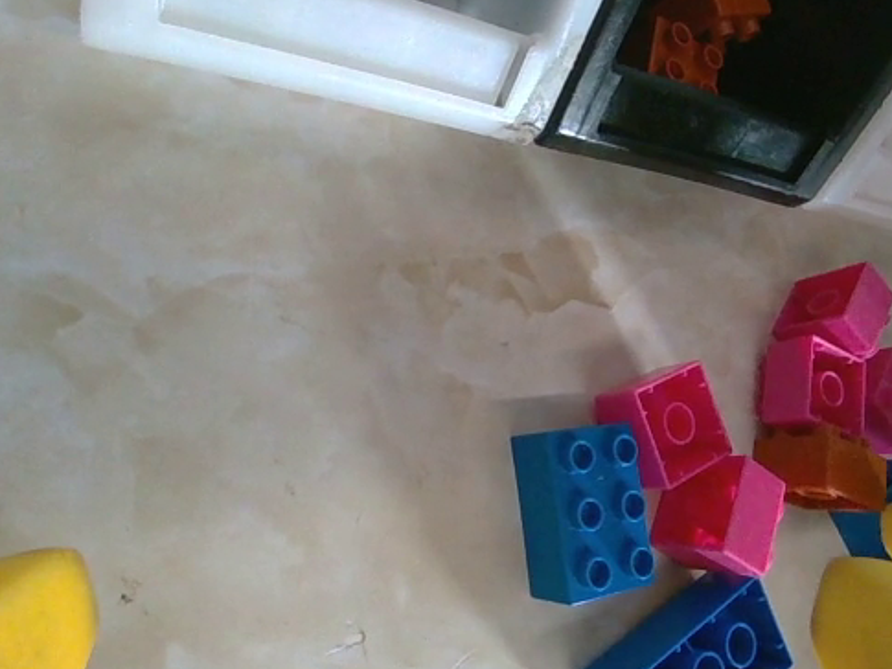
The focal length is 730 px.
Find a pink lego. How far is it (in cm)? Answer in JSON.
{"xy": [670, 408], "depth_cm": 22.4}
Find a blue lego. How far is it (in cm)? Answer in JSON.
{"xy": [589, 550], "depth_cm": 20.2}
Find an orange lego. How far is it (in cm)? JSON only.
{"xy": [830, 469], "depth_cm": 23.9}
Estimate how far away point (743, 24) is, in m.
0.270
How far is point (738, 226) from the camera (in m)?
0.290
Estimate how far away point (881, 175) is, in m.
0.271
